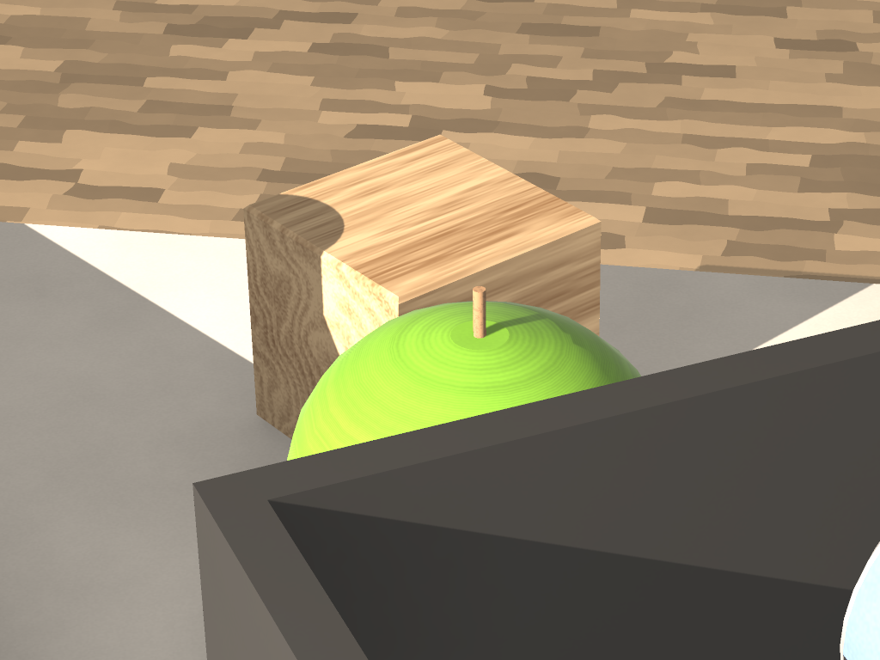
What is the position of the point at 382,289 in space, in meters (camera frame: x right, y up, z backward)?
(-0.012, 0.009, -0.539)

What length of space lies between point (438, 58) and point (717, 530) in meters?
2.162

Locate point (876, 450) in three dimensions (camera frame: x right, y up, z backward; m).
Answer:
(0.069, -0.019, -0.402)

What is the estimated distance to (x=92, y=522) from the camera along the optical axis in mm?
566

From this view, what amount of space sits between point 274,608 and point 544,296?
0.234m

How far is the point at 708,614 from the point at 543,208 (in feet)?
0.595

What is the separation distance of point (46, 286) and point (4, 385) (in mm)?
49

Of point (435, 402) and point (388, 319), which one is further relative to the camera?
point (388, 319)

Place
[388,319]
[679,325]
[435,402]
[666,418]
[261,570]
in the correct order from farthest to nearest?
[679,325] → [388,319] → [435,402] → [666,418] → [261,570]

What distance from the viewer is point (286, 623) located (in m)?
0.335

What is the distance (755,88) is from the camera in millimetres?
2463

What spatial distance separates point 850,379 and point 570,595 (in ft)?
0.180

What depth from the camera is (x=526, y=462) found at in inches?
14.77

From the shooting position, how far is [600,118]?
2.412 meters

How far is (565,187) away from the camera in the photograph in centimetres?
228.9

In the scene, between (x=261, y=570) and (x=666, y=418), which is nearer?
(x=261, y=570)

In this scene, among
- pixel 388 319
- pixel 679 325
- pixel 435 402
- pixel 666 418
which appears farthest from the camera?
pixel 679 325

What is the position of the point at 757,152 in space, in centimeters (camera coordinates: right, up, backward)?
(29.4, 16.4, -234.3)

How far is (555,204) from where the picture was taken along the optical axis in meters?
0.571

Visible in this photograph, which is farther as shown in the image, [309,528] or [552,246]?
[552,246]

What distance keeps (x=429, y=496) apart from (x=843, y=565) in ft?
0.260

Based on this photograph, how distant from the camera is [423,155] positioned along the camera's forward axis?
593 millimetres

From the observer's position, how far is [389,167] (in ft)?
1.931
